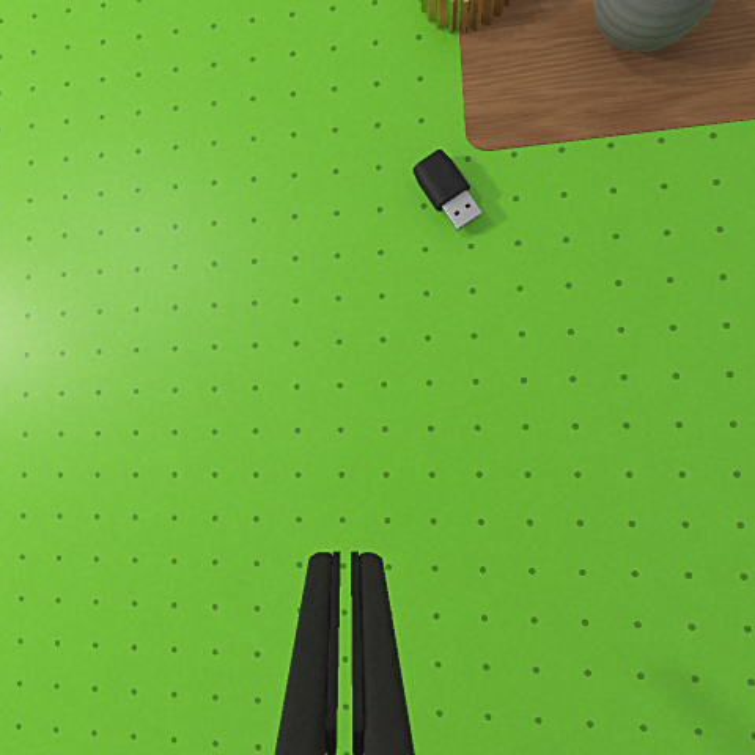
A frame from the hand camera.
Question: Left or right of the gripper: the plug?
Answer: right

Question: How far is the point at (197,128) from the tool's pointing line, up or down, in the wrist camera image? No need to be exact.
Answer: 10 cm up

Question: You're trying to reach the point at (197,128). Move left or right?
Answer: left

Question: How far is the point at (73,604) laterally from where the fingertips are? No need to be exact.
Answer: 13 cm to the left

